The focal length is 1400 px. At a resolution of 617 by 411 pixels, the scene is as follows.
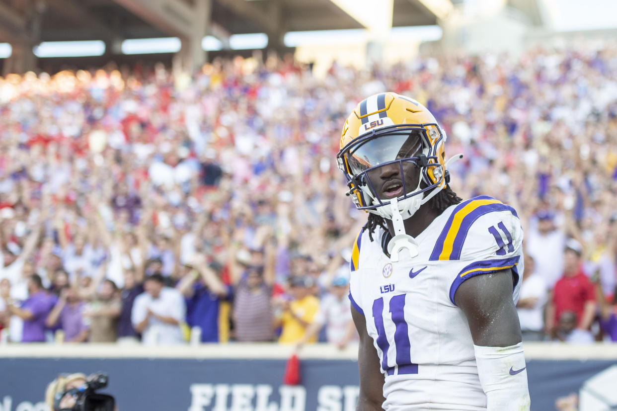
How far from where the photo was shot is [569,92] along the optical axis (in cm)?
2781

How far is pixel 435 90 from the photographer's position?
97.4 feet

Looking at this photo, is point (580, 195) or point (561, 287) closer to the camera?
point (561, 287)

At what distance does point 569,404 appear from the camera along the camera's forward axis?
31.3 ft

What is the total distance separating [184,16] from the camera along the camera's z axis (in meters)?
52.9

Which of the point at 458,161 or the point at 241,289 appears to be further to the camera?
the point at 458,161

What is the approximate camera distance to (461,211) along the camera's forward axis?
13.9ft

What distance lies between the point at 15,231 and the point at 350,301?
15.7m

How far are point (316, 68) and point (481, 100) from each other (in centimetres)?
2402

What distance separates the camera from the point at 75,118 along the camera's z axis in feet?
111

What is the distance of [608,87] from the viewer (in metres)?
27.9

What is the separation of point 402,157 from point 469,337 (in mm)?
636

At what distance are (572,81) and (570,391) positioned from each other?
66.6 feet

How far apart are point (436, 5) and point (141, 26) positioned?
1544 centimetres

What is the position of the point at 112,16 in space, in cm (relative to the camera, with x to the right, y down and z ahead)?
(-941, -906, 6706)

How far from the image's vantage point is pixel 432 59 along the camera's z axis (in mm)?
36250

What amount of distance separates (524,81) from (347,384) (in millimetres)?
20533

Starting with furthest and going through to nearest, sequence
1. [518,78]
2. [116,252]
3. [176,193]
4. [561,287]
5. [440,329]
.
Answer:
[518,78], [176,193], [116,252], [561,287], [440,329]

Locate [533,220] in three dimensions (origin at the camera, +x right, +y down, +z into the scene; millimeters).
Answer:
(2634, 180, 16375)

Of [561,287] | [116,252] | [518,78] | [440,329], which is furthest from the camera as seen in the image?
[518,78]

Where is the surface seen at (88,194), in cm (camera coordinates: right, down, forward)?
(-363, -19, 2305)

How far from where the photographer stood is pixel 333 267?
49.0 feet

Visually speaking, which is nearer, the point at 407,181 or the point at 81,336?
the point at 407,181
